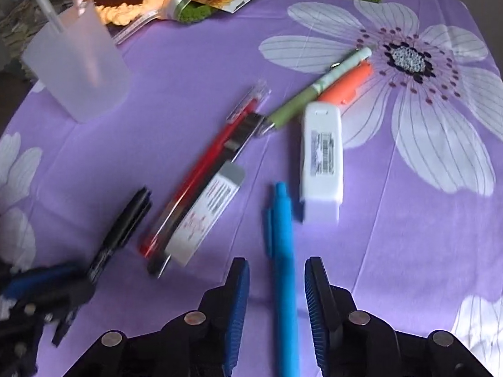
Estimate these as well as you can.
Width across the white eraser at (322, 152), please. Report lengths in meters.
0.024 m
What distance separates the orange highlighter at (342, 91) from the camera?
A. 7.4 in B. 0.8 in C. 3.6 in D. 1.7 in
A
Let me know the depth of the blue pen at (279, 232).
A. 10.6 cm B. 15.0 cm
B
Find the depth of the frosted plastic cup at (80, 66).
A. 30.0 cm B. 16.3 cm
B
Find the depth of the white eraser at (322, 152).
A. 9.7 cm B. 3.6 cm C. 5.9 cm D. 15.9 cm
D
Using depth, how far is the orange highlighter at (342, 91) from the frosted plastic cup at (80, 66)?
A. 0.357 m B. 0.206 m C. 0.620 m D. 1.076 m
B
